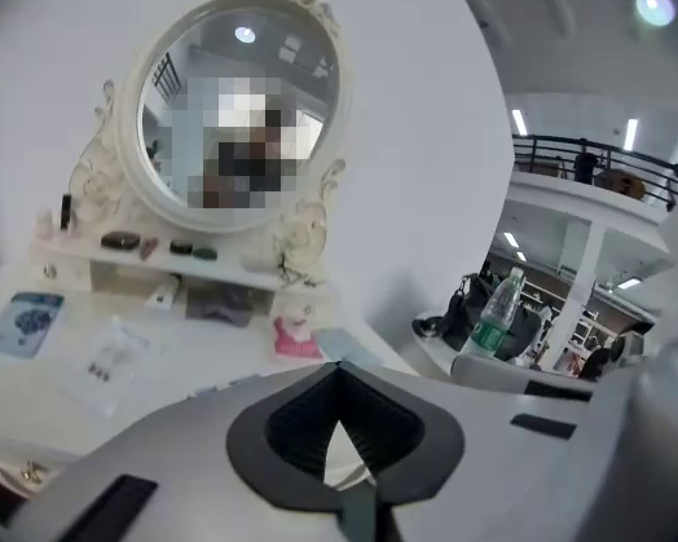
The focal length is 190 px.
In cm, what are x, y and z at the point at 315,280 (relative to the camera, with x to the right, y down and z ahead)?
(-6.3, 2.4, 50.8)

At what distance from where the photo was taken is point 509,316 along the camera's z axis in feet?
1.43

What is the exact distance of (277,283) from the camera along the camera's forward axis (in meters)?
0.41

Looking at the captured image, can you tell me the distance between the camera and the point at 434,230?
32.65 inches

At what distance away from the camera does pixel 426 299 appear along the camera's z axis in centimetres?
101.9

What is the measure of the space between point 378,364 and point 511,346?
57.5 cm

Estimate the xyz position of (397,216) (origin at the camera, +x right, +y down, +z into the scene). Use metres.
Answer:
(0.213, -0.198, 0.679)

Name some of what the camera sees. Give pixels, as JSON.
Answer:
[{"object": "oval mirror", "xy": [242, 96]}]

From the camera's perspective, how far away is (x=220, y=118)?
1.084 ft

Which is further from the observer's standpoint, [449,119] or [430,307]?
[430,307]

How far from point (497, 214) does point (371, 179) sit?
1285mm

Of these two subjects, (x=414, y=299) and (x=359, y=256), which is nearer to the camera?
(x=359, y=256)

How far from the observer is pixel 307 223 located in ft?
1.66

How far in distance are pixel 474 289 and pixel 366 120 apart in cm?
64.8

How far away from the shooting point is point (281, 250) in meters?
0.49

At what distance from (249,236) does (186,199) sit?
0.544 feet

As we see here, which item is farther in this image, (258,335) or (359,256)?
(359,256)

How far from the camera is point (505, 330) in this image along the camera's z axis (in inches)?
17.23
